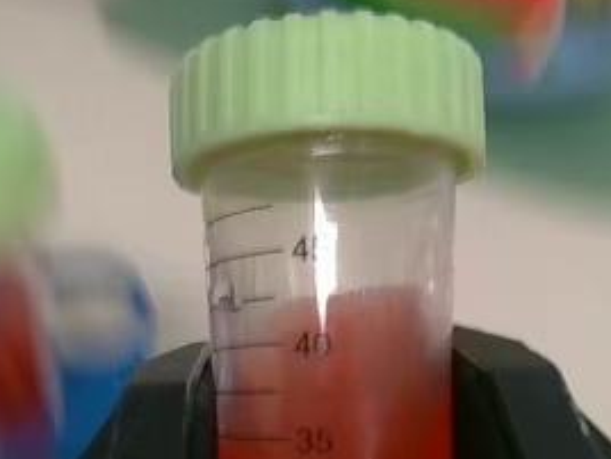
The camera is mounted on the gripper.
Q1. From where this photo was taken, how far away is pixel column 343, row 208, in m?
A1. 0.088

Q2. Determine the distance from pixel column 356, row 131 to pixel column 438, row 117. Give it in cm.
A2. 0.8

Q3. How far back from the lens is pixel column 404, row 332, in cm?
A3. 9.0

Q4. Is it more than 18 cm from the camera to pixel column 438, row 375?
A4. No.

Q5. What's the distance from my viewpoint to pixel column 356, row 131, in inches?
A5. 3.4

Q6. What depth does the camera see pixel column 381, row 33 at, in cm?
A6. 8.6

